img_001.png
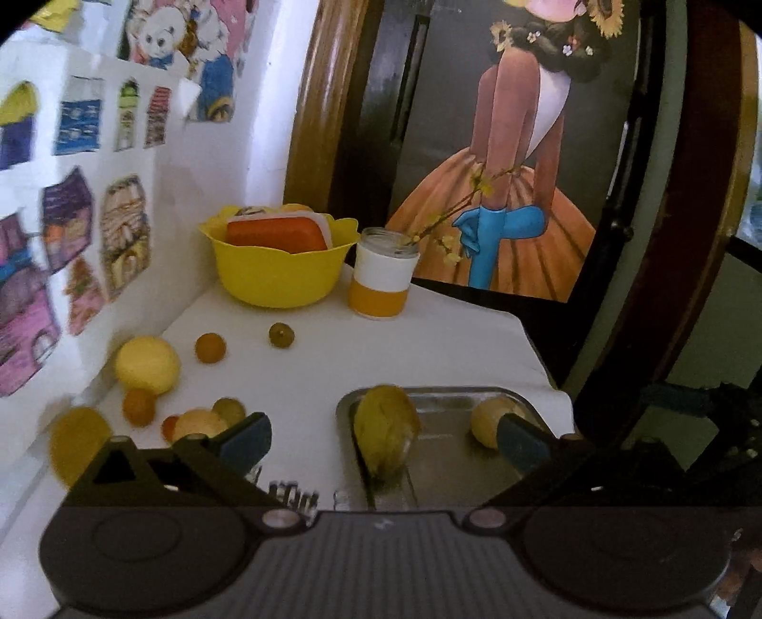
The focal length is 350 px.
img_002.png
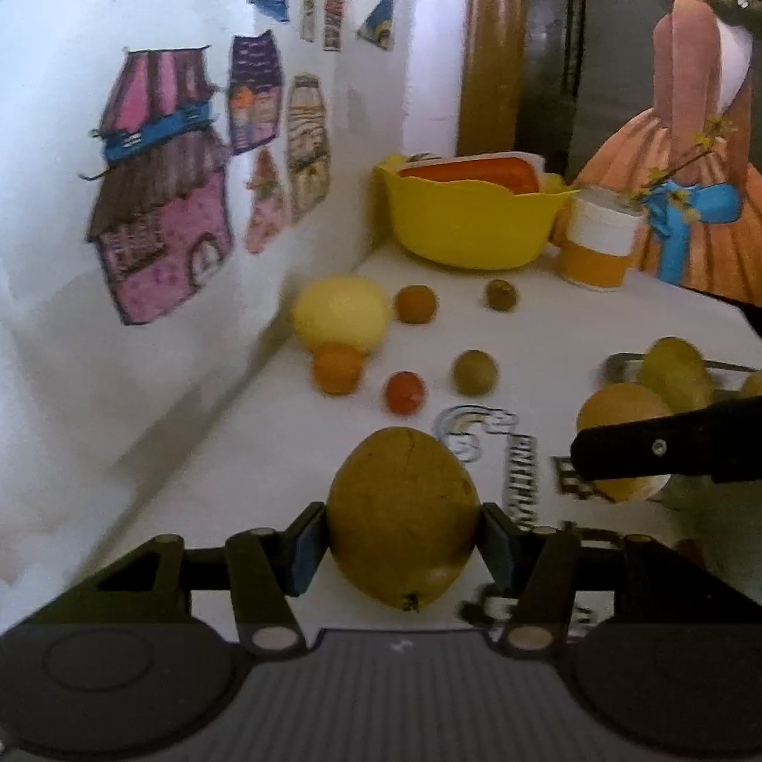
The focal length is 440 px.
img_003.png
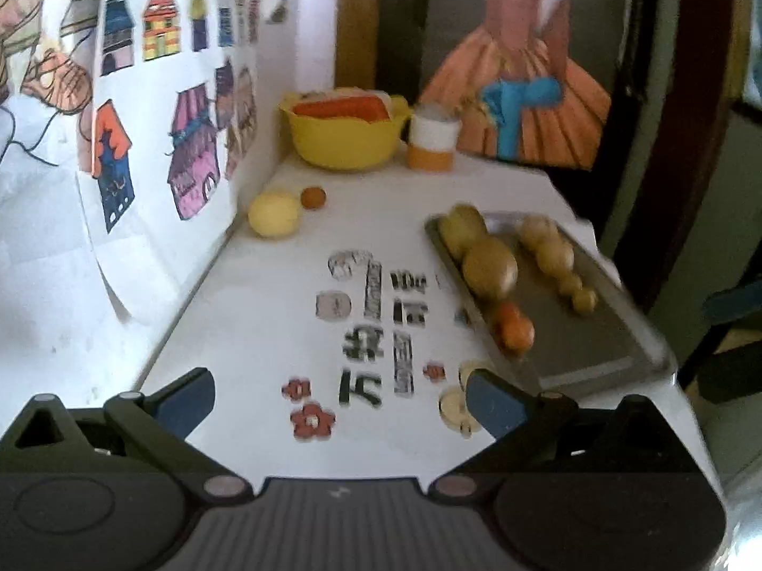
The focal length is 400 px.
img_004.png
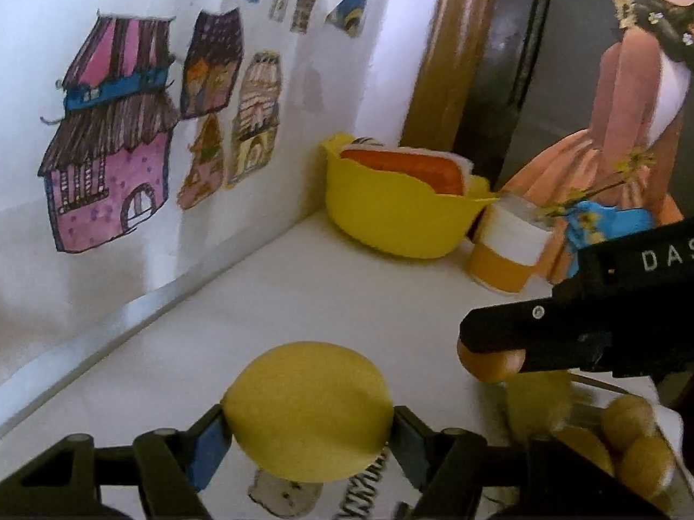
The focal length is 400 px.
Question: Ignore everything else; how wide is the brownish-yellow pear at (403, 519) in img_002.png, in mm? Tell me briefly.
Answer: I'd say 53 mm.

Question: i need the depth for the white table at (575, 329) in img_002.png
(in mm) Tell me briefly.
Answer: Close to 352 mm.

